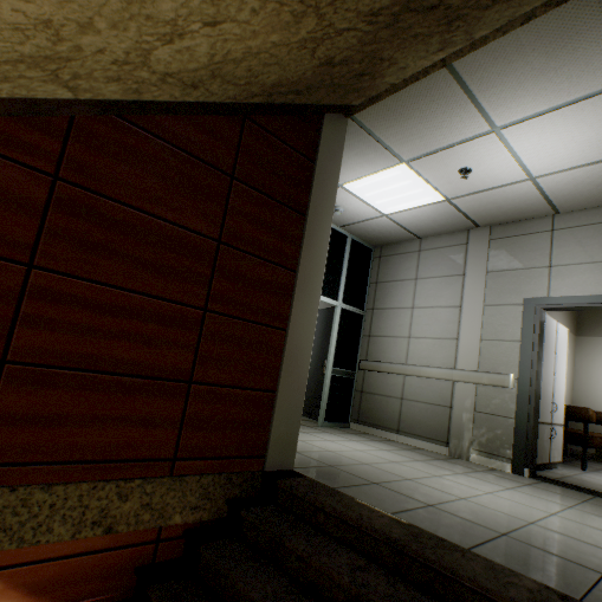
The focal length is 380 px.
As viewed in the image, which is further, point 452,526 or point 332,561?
point 452,526

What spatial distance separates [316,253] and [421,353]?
3.23 meters

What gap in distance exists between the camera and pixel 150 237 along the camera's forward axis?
244cm

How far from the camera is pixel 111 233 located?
229cm

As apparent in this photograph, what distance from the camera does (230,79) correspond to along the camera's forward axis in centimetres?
225

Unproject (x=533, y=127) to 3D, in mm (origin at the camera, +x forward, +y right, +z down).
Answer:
(3435, 2124, -1575)

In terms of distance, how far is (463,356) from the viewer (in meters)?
5.23

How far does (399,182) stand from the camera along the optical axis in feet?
15.6

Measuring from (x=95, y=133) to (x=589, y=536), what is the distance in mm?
4063

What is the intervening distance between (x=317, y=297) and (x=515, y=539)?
2175mm

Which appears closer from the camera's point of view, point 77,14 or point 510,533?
point 77,14

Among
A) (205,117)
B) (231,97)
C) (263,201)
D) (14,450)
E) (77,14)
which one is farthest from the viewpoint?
(263,201)

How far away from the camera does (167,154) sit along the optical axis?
253cm

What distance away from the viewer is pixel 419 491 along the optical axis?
295 cm

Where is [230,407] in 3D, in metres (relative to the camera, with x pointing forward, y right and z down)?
(2.74, -0.51, 0.78)

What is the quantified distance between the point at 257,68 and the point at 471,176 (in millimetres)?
3086

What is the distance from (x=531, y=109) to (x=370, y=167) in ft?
5.64

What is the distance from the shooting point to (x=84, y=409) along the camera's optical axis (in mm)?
2149

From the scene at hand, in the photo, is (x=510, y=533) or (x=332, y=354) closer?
(x=510, y=533)

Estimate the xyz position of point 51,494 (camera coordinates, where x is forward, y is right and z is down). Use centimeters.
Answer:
(200, -131, 103)

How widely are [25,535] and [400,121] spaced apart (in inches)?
163

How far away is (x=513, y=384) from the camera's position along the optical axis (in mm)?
4666

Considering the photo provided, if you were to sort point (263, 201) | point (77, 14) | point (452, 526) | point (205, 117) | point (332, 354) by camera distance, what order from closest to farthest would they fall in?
1. point (77, 14)
2. point (452, 526)
3. point (205, 117)
4. point (263, 201)
5. point (332, 354)
